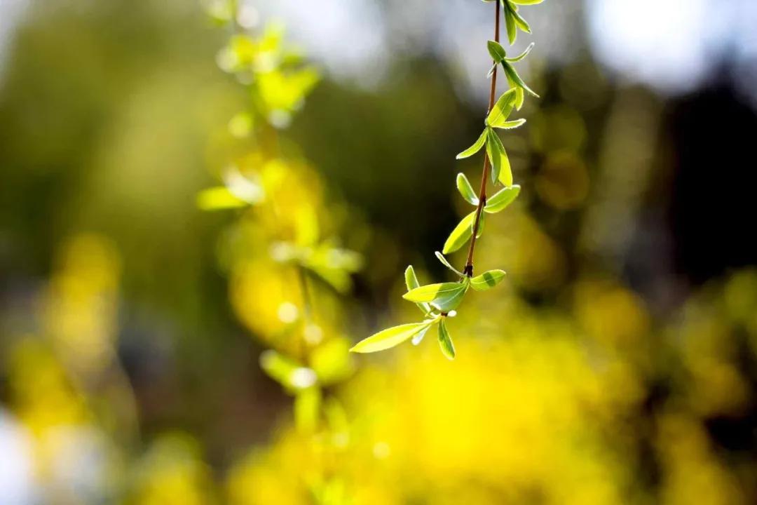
**Report the depth value at the green leaf near (390, 337). Roughly is fine.**
223 millimeters

**How far is the surface at (440, 304) from me, looking through this camera? Roughly is fine.**
217 millimeters

**Compute the norm of the vector from the surface at (440, 304) to the green leaf near (390, 337). Roughly is fine.**
16 millimeters

